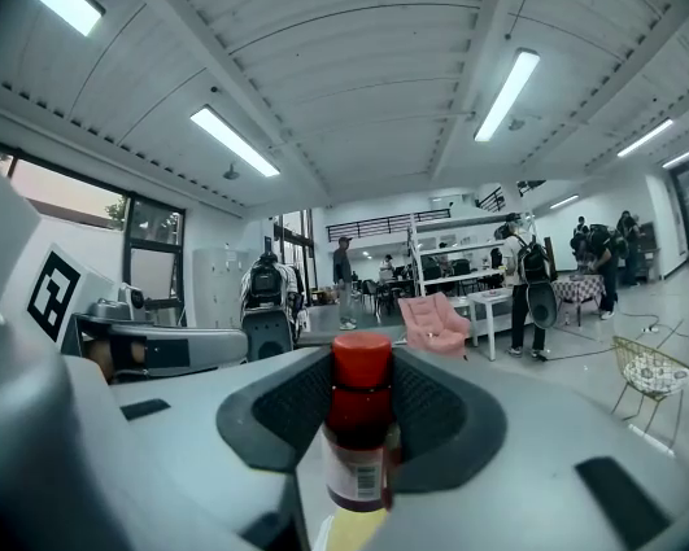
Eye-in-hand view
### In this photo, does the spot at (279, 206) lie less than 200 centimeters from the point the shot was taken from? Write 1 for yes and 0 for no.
0

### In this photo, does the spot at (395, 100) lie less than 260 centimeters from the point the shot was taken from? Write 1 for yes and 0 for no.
1

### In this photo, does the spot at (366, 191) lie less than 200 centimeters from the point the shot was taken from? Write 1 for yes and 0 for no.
0

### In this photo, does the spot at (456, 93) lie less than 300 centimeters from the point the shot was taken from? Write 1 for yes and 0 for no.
1

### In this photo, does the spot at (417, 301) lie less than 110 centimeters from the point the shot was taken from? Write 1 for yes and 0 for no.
0

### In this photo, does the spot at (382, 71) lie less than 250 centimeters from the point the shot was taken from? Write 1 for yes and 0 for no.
1

